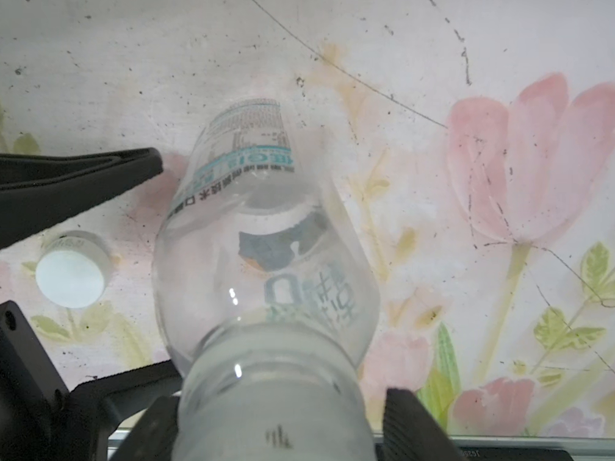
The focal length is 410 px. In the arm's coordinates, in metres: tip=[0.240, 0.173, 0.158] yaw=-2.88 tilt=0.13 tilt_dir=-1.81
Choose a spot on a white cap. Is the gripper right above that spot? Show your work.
White cap: pixel (75, 261)
Where the gripper would land: (281, 414)
Gap right in the picture: about -0.111 m
Gap up in the picture: about -0.042 m, ignoring height (the point only appears above the landing spot because of the viewpoint)
Picture right, in the arm's axes = (cos(yaw), sin(yaw)) = (cos(-2.88), sin(-2.88)) = (-0.966, -0.259)
Picture up, in the arm's axes = (-sin(yaw), cos(yaw)) = (0.259, -0.966)
Move = gap right * picture right + gap up * picture up = -0.111 * (-0.966, -0.259) + (-0.042) * (0.259, -0.966) = (0.096, 0.069) m
New position = tip + move = (0.240, 0.173) + (0.096, 0.069) = (0.336, 0.242) m
Distance to move = sqrt(0.096^2 + 0.069^2) = 0.118 m
Lined up (within 0.02 m)? 0.118 >= 0.02, so no
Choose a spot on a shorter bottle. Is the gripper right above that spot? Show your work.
Shorter bottle: pixel (254, 434)
Where the gripper would land: (281, 414)
Gap right in the picture: about -0.006 m
Gap up in the picture: about 0.016 m, ignoring height (the point only appears below the landing spot because of the viewpoint)
Picture right, in the arm's axes = (cos(yaw), sin(yaw)) = (cos(-2.88), sin(-2.88)) = (-0.966, -0.259)
Picture up, in the arm's axes = (-sin(yaw), cos(yaw)) = (0.259, -0.966)
Move = gap right * picture right + gap up * picture up = -0.006 * (-0.966, -0.259) + 0.016 * (0.259, -0.966) = (0.010, -0.014) m
New position = tip + move = (0.240, 0.173) + (0.010, -0.014) = (0.250, 0.159) m
Distance to move = sqrt(0.010^2 + (-0.014)^2) = 0.017 m
Lined up (within 0.02 m)? 0.017 < 0.02, so yes
